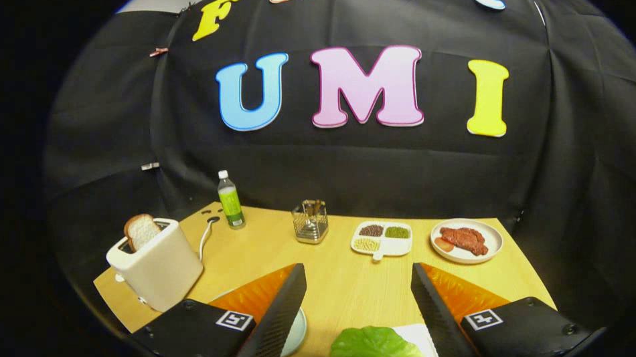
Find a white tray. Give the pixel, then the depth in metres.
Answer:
(424, 337), 0.223 metres

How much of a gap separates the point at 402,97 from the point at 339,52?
0.899 feet

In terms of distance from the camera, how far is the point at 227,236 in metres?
0.661

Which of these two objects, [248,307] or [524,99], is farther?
[524,99]

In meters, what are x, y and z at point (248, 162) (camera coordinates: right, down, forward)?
(-0.284, -0.072, 0.861)

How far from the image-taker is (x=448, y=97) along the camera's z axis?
56.1 cm

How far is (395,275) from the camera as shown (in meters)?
0.411

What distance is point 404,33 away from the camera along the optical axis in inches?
20.66

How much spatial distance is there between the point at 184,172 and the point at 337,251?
36.57 inches

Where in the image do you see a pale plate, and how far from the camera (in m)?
[296,333], 0.275 m

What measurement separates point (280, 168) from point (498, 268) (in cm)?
77.8

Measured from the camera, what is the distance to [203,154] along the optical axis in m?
0.939

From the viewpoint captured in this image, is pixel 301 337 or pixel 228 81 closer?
pixel 301 337

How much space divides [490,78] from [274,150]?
82.7cm

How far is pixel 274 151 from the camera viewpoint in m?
0.804

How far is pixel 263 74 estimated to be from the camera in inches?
28.16

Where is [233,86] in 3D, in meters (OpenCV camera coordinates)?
(-0.359, -0.416, 0.772)

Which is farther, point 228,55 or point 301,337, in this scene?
point 228,55

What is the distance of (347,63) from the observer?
0.614m
